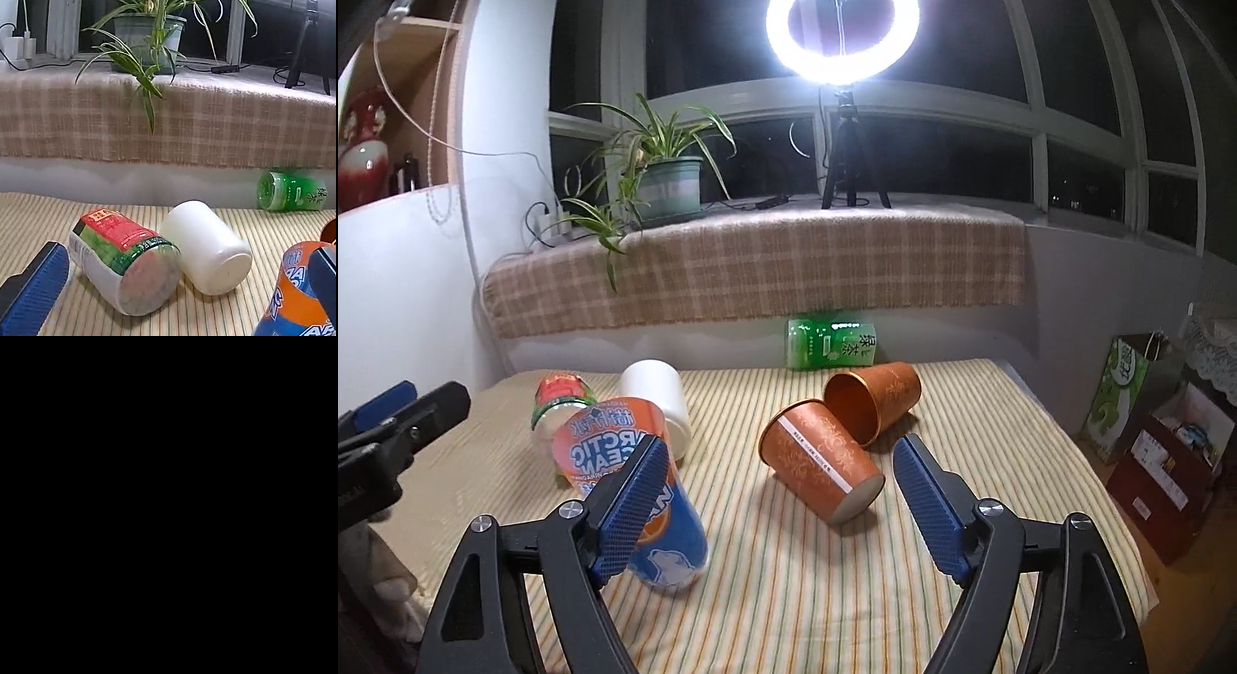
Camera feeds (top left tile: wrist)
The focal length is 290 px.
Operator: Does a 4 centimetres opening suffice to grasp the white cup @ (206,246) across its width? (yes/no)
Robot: no
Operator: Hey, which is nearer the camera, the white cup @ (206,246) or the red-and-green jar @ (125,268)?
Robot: red-and-green jar
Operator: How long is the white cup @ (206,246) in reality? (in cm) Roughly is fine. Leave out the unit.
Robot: 11
